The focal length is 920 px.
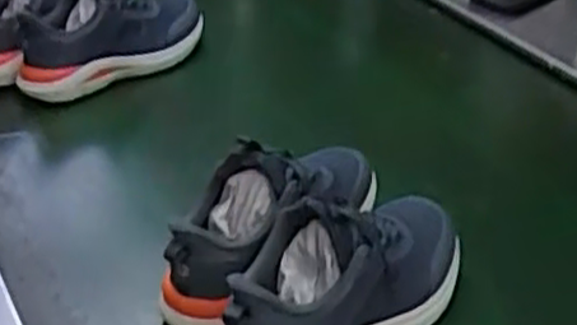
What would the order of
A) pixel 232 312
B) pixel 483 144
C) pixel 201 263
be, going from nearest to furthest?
pixel 232 312
pixel 201 263
pixel 483 144

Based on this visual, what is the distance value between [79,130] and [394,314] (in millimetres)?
664

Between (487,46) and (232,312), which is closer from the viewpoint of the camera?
(232,312)

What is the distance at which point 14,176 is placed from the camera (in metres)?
1.156

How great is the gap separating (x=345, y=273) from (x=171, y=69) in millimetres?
669

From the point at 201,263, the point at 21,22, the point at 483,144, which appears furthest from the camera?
the point at 21,22

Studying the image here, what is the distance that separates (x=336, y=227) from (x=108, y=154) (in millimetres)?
590

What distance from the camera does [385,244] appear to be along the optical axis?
2.659ft

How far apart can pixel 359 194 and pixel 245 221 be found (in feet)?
0.555

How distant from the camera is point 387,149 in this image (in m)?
1.158

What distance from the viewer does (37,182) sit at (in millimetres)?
1165

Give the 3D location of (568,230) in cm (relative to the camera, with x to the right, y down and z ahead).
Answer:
(30.8, 7.7, 107.6)

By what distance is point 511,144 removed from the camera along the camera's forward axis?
1127 millimetres

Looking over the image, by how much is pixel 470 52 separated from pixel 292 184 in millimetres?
419

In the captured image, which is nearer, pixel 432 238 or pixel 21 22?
pixel 432 238

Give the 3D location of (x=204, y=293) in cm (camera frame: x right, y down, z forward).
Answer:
(-7.5, 11.7, 81.3)

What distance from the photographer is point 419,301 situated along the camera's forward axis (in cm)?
83.3

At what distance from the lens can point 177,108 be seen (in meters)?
1.337

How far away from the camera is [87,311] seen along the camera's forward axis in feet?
3.015

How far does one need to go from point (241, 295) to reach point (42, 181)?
537 millimetres

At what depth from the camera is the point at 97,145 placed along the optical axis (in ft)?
4.246

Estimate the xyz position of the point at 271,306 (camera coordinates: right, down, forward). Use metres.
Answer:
(-0.013, 0.115, 0.733)
